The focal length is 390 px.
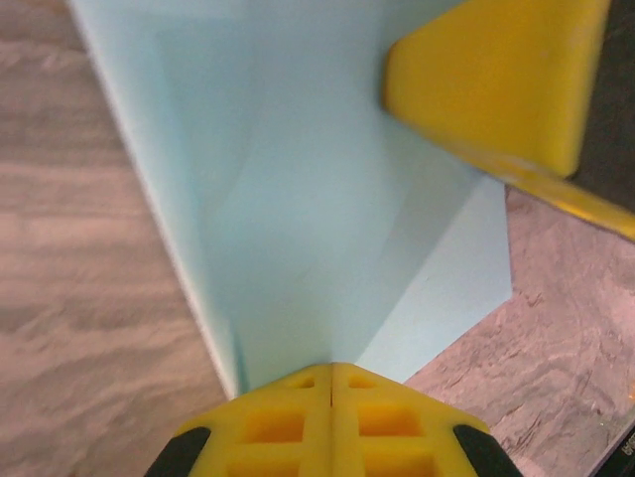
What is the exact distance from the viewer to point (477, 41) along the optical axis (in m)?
0.07

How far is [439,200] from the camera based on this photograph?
0.341ft

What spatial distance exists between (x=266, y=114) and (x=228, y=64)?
1.1cm

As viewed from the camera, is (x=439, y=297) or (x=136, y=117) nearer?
(x=136, y=117)

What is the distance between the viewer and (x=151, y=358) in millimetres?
69

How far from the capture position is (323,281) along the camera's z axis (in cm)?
8.8

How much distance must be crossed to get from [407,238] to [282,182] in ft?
0.13

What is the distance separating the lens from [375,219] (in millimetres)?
92

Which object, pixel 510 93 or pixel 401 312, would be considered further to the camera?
pixel 401 312

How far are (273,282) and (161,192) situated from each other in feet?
0.09

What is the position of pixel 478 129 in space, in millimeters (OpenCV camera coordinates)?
(27, -19, 66)

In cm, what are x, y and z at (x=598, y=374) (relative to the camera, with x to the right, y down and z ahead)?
(15.2, 7.4, 21.2)

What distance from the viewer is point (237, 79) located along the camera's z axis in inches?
2.65

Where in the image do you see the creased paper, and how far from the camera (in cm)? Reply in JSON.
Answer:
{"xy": [327, 198], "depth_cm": 8.3}

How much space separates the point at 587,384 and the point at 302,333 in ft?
0.64

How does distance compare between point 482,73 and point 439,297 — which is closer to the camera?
point 482,73

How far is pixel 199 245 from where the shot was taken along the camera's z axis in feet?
0.23

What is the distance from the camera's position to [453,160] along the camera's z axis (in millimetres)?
104
